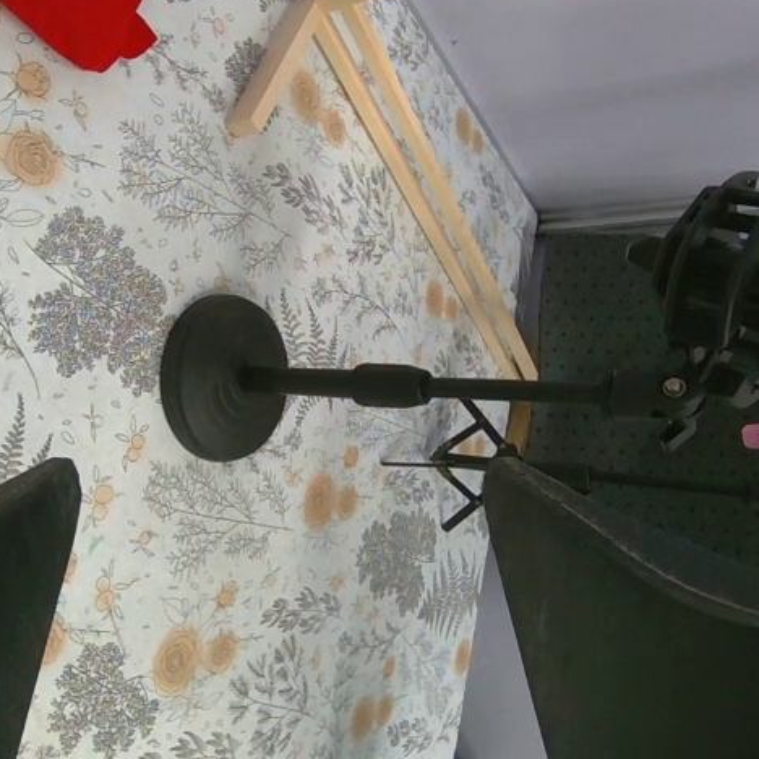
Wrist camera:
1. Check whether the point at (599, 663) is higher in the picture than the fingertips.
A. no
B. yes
A. no
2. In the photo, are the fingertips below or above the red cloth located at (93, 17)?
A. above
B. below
B. below
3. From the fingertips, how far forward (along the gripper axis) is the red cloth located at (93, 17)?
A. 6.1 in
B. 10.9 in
B. 10.9 in
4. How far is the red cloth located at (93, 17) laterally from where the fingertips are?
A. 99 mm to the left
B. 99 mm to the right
A. 99 mm to the left
